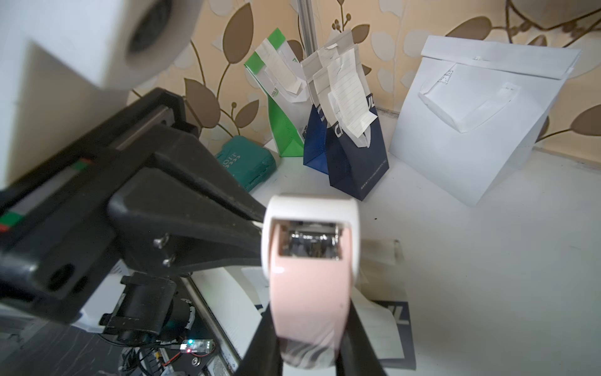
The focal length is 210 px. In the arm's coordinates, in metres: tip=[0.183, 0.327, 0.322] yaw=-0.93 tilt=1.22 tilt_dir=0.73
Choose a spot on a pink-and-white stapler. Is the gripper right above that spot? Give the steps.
Pink-and-white stapler: at (310, 260)
Where the gripper would land: (306, 304)
Error right in the picture ≈ 0.010 m
Error up in the picture ≈ 0.000 m
Picture right, in the arm's axes = (cos(yaw), sin(yaw)) = (cos(-0.93), sin(-0.93)) = (0.598, -0.802)
Picture up, in the arm's axes = (-sin(yaw), cos(yaw)) = (0.802, 0.598)
Move = error right * picture right + error up * picture up = 0.010 * (0.598, -0.802) + 0.000 * (0.802, 0.598) = (0.006, -0.008) m
Target = tip + move = (0.183, 0.327) + (0.006, -0.008) = (0.189, 0.319) m
Distance to move = sqrt(0.006^2 + (-0.008)^2) = 0.010 m
Lined up (within 0.02 m)? 0.010 < 0.02, so yes
